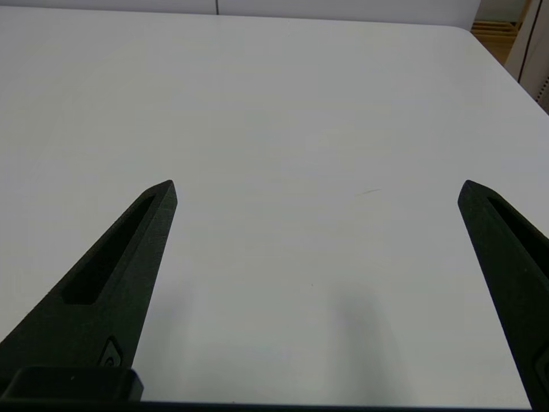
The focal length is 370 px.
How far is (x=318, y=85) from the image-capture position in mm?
408

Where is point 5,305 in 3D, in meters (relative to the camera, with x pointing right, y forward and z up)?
(-0.162, 0.201, -0.060)

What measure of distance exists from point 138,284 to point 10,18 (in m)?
0.629

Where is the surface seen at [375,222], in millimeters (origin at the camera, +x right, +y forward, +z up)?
(72, 269, -12)

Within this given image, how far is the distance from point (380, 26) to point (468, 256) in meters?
0.420

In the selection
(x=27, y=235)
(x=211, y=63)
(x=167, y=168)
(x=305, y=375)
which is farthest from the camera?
(x=211, y=63)

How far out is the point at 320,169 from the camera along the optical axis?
307mm

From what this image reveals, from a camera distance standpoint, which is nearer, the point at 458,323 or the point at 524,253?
the point at 524,253

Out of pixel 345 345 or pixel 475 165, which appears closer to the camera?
pixel 345 345

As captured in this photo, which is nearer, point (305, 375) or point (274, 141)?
point (305, 375)

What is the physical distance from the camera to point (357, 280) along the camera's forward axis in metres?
0.233

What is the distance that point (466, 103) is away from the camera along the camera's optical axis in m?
0.401

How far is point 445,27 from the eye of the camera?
1.842 ft

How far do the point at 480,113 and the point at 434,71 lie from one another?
0.092 metres

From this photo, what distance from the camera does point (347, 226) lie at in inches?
10.41

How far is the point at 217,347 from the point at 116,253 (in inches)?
4.69

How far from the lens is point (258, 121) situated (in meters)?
0.352

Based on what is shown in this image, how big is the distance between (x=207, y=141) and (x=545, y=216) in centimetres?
27.9

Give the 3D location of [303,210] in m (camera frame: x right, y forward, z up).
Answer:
(0.021, 0.273, -0.004)

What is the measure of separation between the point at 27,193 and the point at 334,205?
0.771 feet

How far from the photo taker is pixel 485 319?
22.1cm

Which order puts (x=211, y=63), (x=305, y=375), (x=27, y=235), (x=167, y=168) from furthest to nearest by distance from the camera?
(x=211, y=63) > (x=167, y=168) > (x=27, y=235) > (x=305, y=375)

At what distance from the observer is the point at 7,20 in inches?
20.01
